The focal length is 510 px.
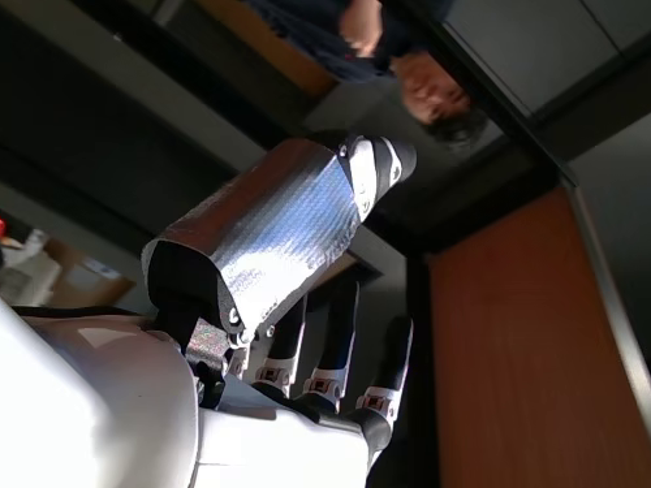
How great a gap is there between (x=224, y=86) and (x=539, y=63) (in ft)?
5.10

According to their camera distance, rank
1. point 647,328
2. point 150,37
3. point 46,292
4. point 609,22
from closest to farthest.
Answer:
point 150,37, point 609,22, point 647,328, point 46,292

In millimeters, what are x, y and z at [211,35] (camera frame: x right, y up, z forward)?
(-494, 902, 2201)

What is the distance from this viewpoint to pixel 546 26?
1.81 m

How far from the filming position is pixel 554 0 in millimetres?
1749

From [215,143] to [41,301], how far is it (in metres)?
1.90

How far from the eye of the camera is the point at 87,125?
2379 millimetres

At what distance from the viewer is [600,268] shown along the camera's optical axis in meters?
0.62

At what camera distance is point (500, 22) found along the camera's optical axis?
183.1cm

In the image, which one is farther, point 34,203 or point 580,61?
point 34,203

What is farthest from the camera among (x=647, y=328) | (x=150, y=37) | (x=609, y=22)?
(x=647, y=328)

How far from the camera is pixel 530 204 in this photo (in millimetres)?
794

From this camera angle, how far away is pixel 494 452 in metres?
0.59

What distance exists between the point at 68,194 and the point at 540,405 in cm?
253.4

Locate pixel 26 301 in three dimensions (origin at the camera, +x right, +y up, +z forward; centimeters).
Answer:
(-181.0, -34.7, 300.4)

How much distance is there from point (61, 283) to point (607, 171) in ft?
10.40

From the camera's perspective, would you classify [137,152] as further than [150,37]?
Yes

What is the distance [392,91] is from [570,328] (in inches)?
69.55

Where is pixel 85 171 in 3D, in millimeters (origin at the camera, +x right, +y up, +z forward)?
(-1213, 368, 2532)

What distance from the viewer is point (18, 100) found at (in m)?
2.30

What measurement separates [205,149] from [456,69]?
1561 mm

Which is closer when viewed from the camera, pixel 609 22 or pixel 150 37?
pixel 150 37

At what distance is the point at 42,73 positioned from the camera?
2.21 metres
